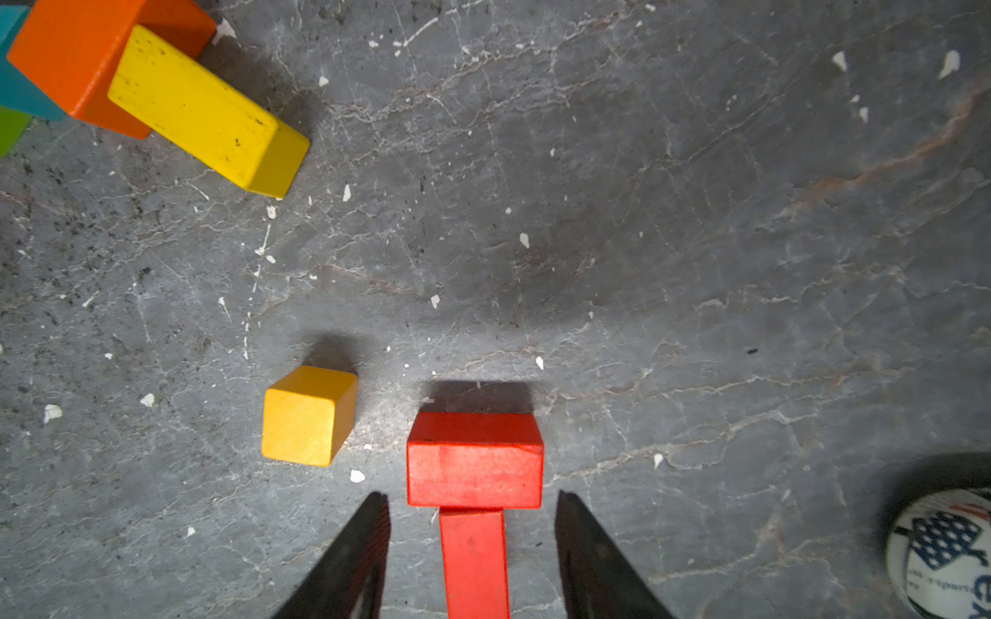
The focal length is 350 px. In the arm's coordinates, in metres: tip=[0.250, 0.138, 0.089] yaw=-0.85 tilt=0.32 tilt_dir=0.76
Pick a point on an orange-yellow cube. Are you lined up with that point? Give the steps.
Orange-yellow cube: pixel (307, 424)
Where the gripper would land: (485, 393)
Offset right in the picture ≈ -0.075 m
Offset up in the picture ≈ -0.002 m
Picture right, in the arm's axes = (cos(yaw), sin(yaw)) = (cos(-0.85), sin(-0.85)) = (0.660, -0.751)
Picture up, in the arm's axes = (-sin(yaw), cos(yaw)) = (0.751, 0.660)
Move = offset right × picture right + offset up × picture up = -0.075 × (0.660, -0.751) + (-0.002) × (0.751, 0.660) = (-0.051, 0.055) m
Target = tip + move = (0.250, 0.138) + (-0.051, 0.055) = (0.199, 0.193) m
Length of the move = √((-0.051)² + 0.055²) = 0.075 m
Lined up (within 0.02 m)? 0.075 ≥ 0.02, so no
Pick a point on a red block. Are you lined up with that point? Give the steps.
Red block: pixel (473, 454)
Where the gripper would land: (485, 393)
Offset right in the picture ≈ -0.005 m
Offset up in the picture ≈ -0.016 m
Picture right, in the arm's axes = (cos(yaw), sin(yaw)) = (cos(-0.85), sin(-0.85)) = (0.660, -0.751)
Picture up, in the arm's axes = (-sin(yaw), cos(yaw)) = (0.751, 0.660)
Move = offset right × picture right + offset up × picture up = -0.005 × (0.660, -0.751) + (-0.016) × (0.751, 0.660) = (-0.015, -0.007) m
Target = tip + move = (0.250, 0.138) + (-0.015, -0.007) = (0.235, 0.131) m
Length of the move = √((-0.015)² + (-0.007)²) = 0.017 m
Lined up (within 0.02 m)? 0.017 < 0.02, so yes
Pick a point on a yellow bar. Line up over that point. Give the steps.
Yellow bar: pixel (173, 95)
Where the gripper would land: (485, 393)
Offset right in the picture ≈ -0.115 m
Offset up in the picture ≈ 0.118 m
Picture right, in the arm's axes = (cos(yaw), sin(yaw)) = (cos(-0.85), sin(-0.85)) = (0.660, -0.751)
Picture up, in the arm's axes = (-sin(yaw), cos(yaw)) = (0.751, 0.660)
Move = offset right × picture right + offset up × picture up = -0.115 × (0.660, -0.751) + 0.118 × (0.751, 0.660) = (0.013, 0.164) m
Target = tip + move = (0.250, 0.138) + (0.013, 0.164) = (0.263, 0.302) m
Length of the move = √(0.013² + 0.164²) = 0.165 m
Lined up before moving (within 0.02 m)? 0.165 ≥ 0.02, so no
